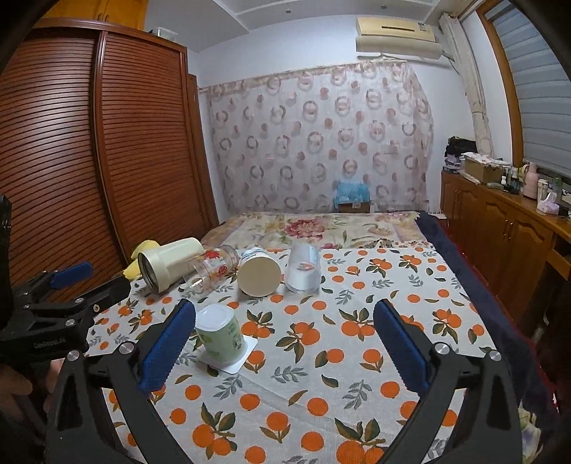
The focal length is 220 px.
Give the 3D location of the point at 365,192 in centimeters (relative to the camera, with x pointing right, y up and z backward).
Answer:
(78.6, 46.2, -199.5)

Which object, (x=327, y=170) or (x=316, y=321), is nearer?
(x=316, y=321)

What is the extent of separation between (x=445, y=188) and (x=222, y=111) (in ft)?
8.250

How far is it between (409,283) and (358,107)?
2043 mm

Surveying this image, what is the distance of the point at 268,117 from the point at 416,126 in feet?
4.919

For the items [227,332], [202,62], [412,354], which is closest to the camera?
[412,354]

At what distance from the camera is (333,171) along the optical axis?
82.64 inches

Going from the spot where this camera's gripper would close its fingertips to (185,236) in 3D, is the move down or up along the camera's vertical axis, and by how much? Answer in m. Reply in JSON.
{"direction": "up", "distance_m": 0.063}

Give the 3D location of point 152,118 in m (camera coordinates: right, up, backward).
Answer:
(-0.739, 0.684, -0.928)

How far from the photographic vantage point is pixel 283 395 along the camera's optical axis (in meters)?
0.187

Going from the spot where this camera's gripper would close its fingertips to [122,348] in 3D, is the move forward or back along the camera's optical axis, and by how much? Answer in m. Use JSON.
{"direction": "back", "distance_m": 0.068}

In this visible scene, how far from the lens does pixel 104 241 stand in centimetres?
74.5

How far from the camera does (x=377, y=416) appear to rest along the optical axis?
0.144m

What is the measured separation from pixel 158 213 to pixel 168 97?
0.745m

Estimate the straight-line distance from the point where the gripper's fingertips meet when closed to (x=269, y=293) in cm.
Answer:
23.5

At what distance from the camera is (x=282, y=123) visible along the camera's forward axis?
200.5cm

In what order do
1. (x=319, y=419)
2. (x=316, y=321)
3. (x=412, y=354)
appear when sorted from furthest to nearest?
(x=316, y=321)
(x=319, y=419)
(x=412, y=354)

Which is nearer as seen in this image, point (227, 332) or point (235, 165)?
point (227, 332)

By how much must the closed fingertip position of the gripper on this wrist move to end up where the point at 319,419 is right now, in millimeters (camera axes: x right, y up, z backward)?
(32, -133, -25)

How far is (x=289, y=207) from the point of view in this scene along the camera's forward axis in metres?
2.349

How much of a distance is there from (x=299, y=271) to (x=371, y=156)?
2.004 m

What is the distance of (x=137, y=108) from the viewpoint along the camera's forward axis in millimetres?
806

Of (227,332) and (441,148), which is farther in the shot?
(441,148)

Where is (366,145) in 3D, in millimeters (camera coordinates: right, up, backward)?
(802, 932, -1904)

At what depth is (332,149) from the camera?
6.604 feet

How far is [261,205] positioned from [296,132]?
88.5cm

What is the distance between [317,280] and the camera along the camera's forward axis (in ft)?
1.105
